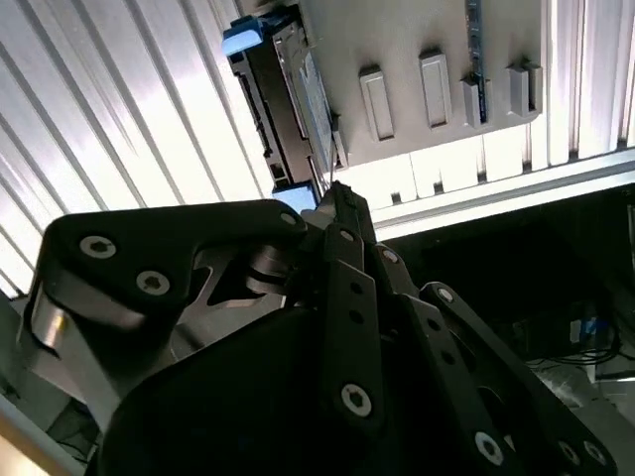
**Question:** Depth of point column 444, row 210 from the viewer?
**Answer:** About 382 millimetres.

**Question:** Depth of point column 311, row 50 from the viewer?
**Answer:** About 283 millimetres.

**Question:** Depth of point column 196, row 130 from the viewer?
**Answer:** About 345 millimetres.

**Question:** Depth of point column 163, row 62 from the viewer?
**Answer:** About 315 millimetres.

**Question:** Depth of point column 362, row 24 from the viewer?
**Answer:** About 288 millimetres.

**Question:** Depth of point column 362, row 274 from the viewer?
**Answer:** About 100 millimetres.

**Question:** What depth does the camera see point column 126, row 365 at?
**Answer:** About 69 millimetres.

